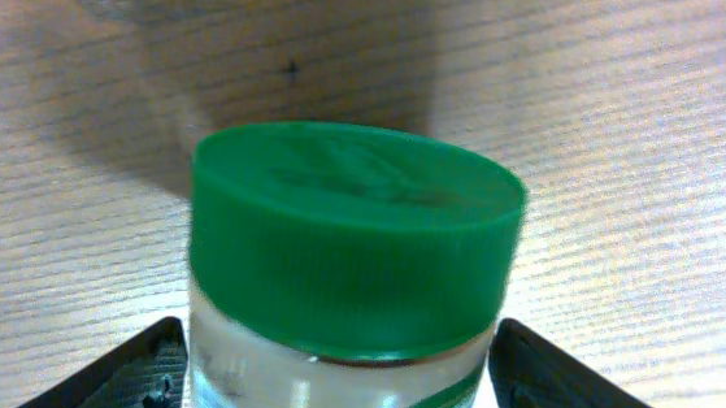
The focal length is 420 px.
- how much left or right till im lined up with the green ribbed lid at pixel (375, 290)
- right: 0.8 centimetres
- Range to the green ribbed lid?
- roughly 7.1 centimetres
- need the TCP aimed at the green ribbed lid, camera frame up or down?
- up
